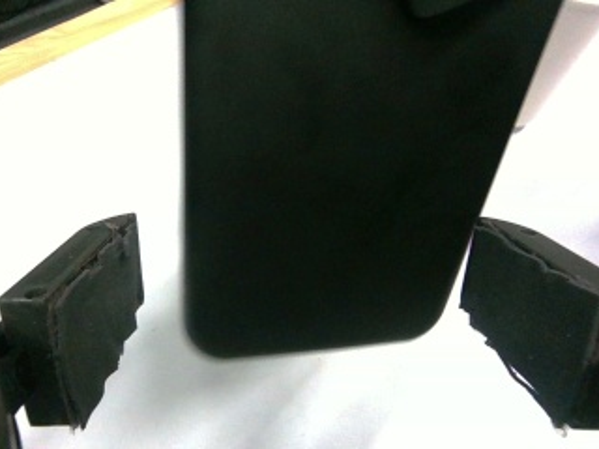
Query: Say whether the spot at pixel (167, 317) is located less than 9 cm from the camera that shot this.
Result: No
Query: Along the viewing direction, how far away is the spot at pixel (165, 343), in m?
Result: 0.199
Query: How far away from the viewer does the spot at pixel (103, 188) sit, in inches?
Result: 10.1
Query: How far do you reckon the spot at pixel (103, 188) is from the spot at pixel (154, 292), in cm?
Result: 9.0
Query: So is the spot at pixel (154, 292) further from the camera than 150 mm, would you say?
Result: Yes
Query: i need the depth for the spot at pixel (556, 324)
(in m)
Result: 0.076
